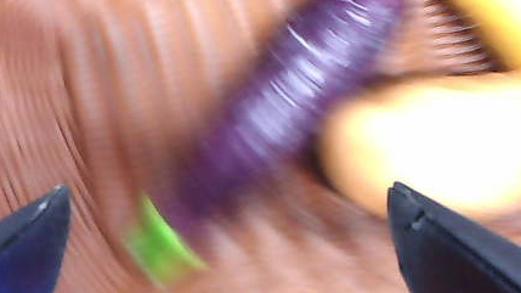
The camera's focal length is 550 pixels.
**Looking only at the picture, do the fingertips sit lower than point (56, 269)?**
No.

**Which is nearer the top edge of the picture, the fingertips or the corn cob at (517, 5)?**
The corn cob at (517, 5) is nearer the top of the picture than the fingertips.

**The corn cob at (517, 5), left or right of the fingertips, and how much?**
14.3 cm right to line up with the corn cob at (517, 5).

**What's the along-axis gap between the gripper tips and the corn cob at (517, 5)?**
15.8 cm in the pointing direction.

